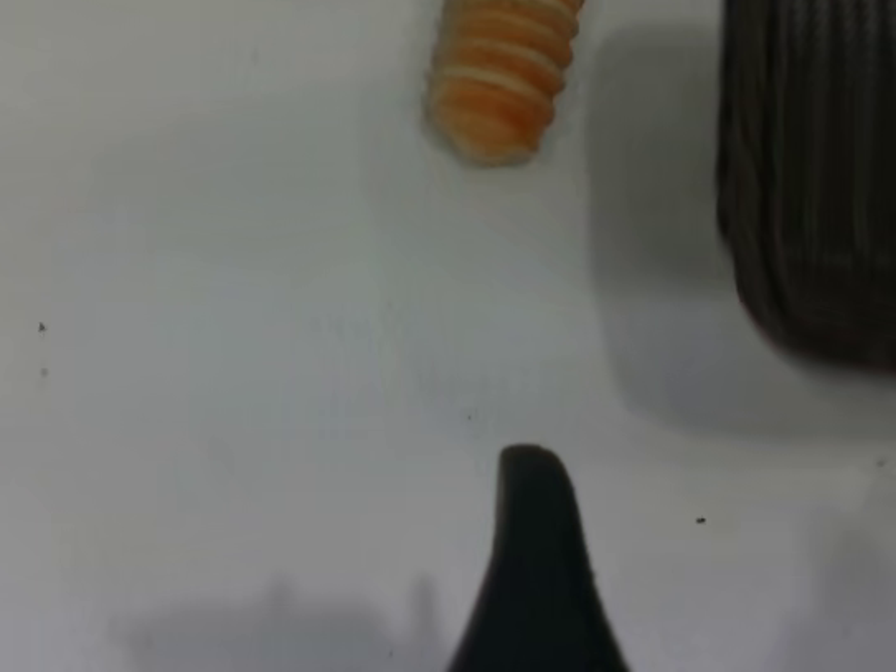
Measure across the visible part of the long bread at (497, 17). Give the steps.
True size ≈ 6.4 cm
Endpoints: (443, 6), (576, 34)
Apparent size = sqrt((576 - 443)^2 + (34 - 6)^2) = 136 px
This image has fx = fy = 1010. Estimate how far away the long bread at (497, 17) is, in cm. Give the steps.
Depth = focal length * true size / apparent size = 1010 * 6.4 / 136 = 47.5 cm
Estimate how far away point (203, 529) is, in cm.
42.5
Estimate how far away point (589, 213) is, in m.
0.478
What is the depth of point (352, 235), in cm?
46.8
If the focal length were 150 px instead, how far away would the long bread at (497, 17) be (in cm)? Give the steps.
Depth = focal length * true size / apparent size = 150 * 6.4 / 136 = 7.1 cm
